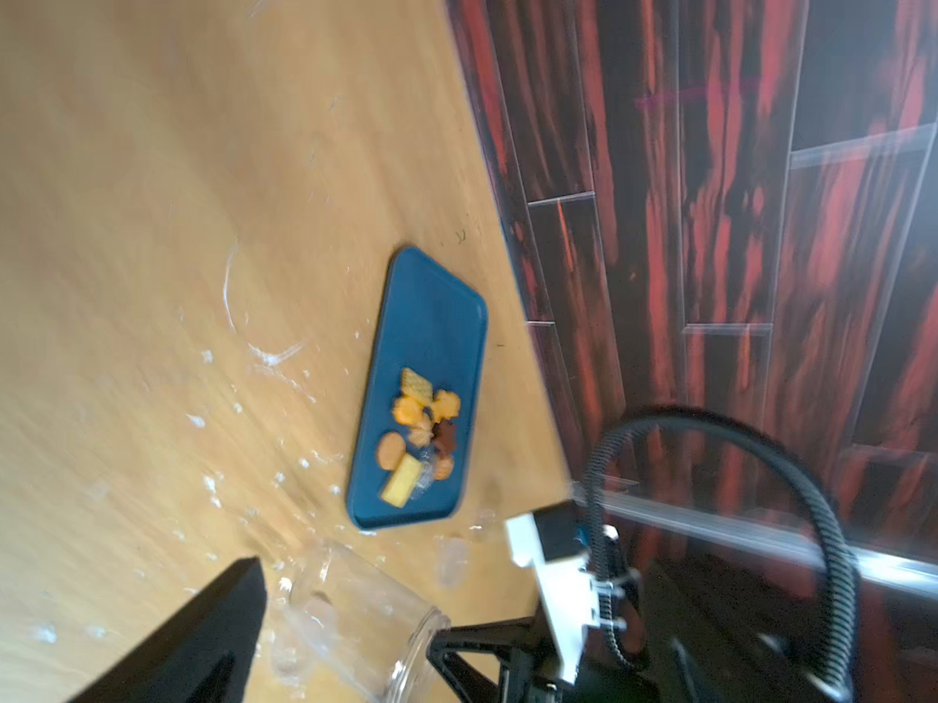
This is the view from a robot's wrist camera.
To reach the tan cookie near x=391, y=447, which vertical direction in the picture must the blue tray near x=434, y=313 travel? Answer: down
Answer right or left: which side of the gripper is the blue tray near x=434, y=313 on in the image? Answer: left
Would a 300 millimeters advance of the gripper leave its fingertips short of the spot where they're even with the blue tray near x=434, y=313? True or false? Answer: true
